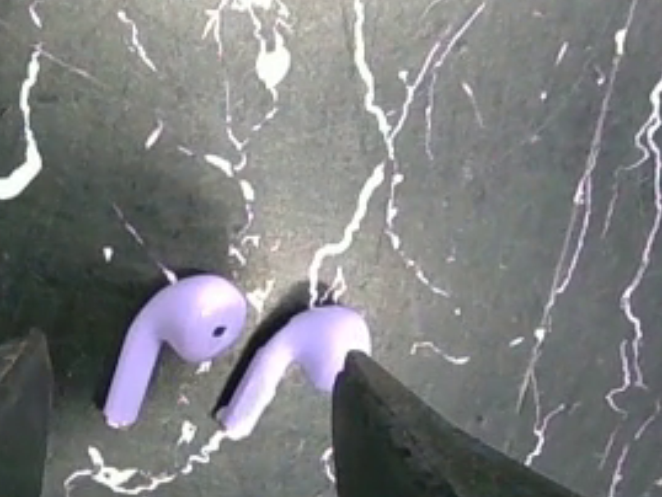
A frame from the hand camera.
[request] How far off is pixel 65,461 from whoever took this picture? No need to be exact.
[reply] 0.17 m
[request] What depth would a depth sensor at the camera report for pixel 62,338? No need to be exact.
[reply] 0.17 m
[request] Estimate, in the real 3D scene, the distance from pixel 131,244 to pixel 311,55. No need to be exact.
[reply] 0.05 m
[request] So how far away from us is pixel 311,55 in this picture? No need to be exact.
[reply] 0.17 m
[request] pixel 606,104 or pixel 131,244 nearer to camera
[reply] Pixel 131,244
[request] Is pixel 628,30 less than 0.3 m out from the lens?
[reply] Yes
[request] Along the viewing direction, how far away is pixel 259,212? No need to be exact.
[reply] 0.17 m
